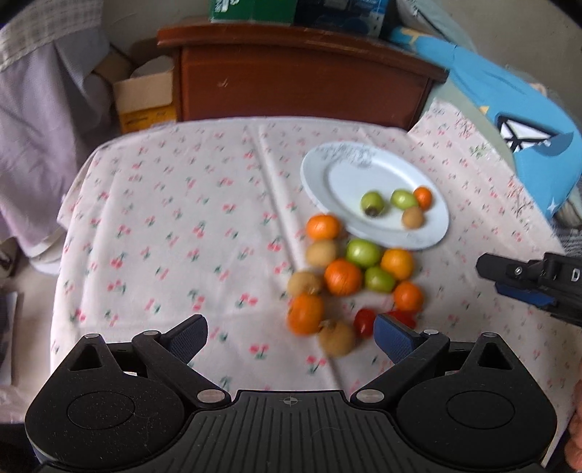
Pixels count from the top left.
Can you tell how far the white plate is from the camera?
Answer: Looks like 34.2 cm.
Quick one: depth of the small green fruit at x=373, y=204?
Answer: The depth is 28.3 cm.
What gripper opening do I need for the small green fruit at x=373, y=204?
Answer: About 2.7 cm across.
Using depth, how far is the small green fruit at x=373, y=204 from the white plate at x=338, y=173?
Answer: I'd say 8.3 cm.
